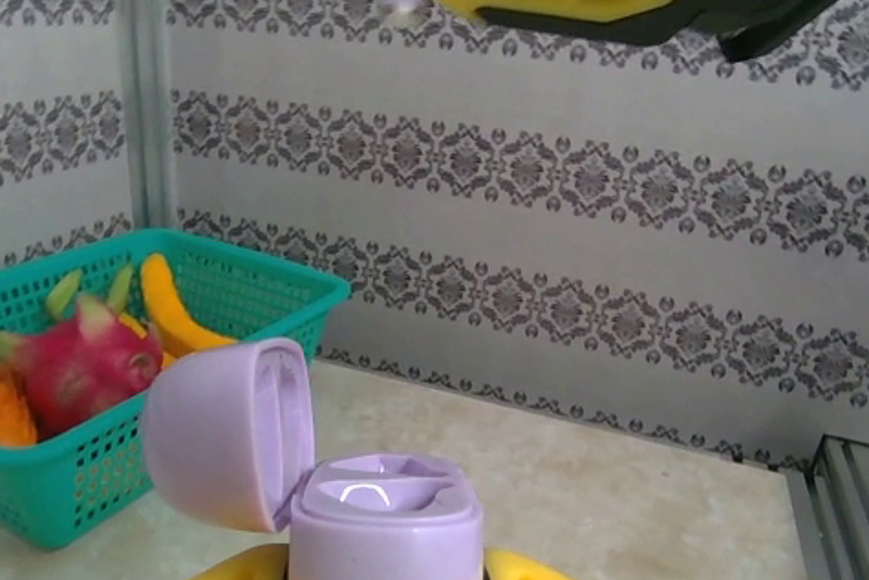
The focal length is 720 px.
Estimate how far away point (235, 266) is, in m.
0.707
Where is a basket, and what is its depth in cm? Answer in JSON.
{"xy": [52, 491], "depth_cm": 43.2}
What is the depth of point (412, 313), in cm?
77.3
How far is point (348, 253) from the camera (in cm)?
77.4
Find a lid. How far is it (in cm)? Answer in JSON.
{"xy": [227, 425], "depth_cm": 7.6}
